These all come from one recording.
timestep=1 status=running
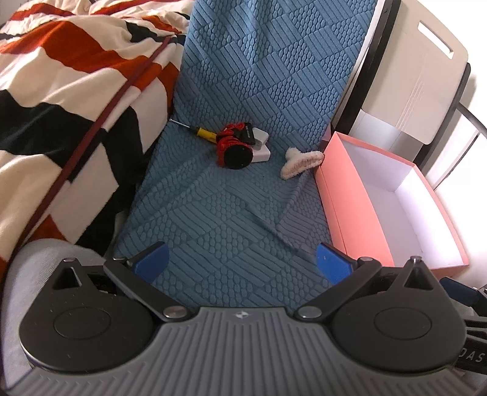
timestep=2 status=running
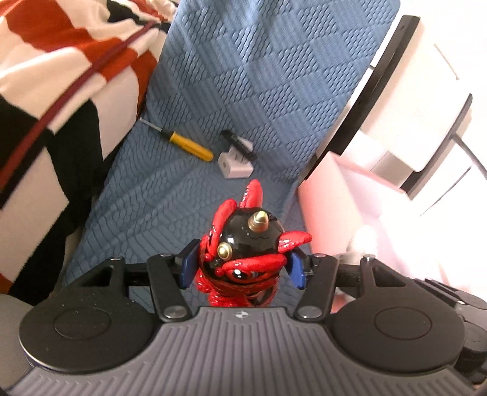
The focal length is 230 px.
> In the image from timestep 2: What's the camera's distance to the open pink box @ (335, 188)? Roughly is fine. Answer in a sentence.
It's about 16 in away.
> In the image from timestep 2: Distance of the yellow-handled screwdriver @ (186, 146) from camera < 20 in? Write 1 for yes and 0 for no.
1
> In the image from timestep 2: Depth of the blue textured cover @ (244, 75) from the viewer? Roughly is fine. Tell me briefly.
Maybe 15 in.
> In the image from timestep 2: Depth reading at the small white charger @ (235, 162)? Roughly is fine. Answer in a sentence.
The depth is 18 in.
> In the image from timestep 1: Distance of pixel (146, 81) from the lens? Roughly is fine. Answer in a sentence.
Its depth is about 15 in.
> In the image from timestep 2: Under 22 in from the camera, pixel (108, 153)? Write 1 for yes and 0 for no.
1
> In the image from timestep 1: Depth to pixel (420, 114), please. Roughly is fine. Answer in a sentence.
Pixel (420, 114) sits about 17 in away.
